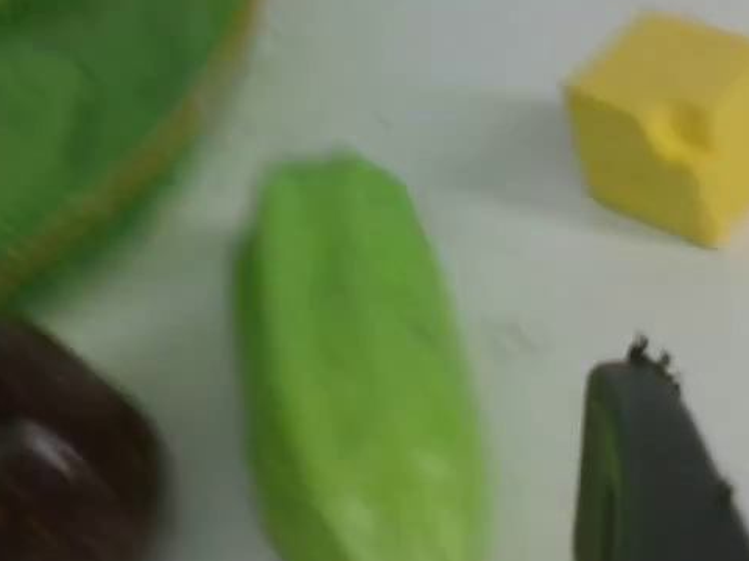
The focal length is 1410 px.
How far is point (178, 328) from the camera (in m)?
0.363
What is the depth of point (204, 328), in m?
0.360
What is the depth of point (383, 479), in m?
0.257
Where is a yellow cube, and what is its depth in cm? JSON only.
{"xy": [681, 100], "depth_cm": 31.2}
